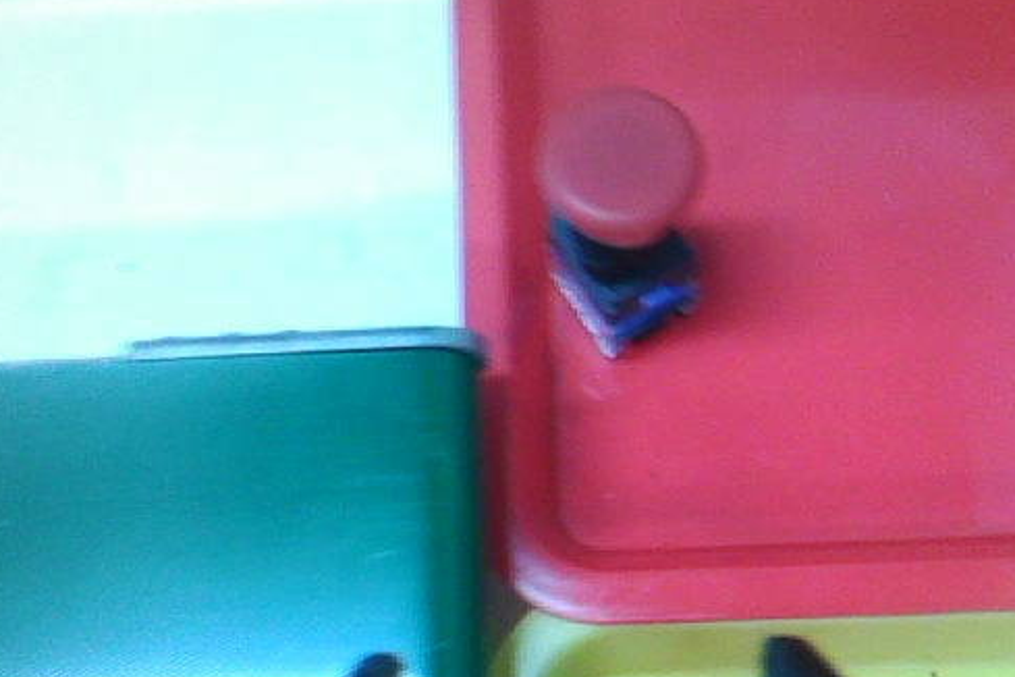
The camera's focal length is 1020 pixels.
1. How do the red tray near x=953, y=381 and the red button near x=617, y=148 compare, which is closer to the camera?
the red button
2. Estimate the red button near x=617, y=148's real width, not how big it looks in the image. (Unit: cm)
3.7 cm
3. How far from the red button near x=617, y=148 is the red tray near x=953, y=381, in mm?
129 mm
